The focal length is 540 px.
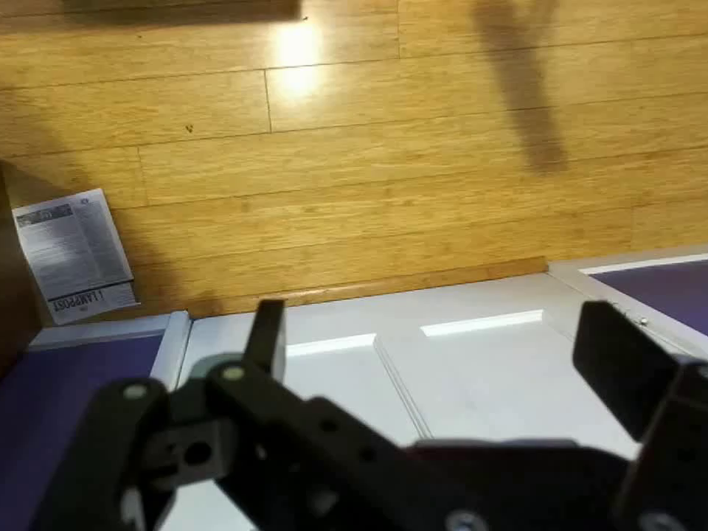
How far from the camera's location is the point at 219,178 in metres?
1.233

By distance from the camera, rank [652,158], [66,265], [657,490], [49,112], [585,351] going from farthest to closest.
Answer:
[652,158] > [66,265] > [49,112] > [585,351] > [657,490]

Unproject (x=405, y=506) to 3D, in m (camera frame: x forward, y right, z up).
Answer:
(0.073, 0.007, -0.032)

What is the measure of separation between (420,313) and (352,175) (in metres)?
0.363

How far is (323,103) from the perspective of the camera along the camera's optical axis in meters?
1.228

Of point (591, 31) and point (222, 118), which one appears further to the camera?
point (591, 31)

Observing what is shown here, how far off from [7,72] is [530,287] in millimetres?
1264

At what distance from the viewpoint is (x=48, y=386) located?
40.70 inches

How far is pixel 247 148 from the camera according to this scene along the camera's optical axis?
1224mm

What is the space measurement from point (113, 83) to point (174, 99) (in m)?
0.128

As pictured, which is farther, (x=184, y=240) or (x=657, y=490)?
(x=184, y=240)

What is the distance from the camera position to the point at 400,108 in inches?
49.83

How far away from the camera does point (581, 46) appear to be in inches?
51.33

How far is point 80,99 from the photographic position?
3.697 feet

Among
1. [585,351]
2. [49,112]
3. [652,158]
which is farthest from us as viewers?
[652,158]

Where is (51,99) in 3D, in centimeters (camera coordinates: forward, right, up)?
(111.7, -64.0, 35.1)

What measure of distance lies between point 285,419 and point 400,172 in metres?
1.248

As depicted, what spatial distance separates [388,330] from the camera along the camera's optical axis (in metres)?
1.179

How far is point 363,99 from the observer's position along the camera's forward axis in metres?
1.242

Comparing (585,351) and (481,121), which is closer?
(585,351)

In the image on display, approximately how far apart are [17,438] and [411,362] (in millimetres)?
693

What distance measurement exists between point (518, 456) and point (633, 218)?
1553 mm

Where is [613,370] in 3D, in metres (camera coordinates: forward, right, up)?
(0.145, 0.067, -0.027)
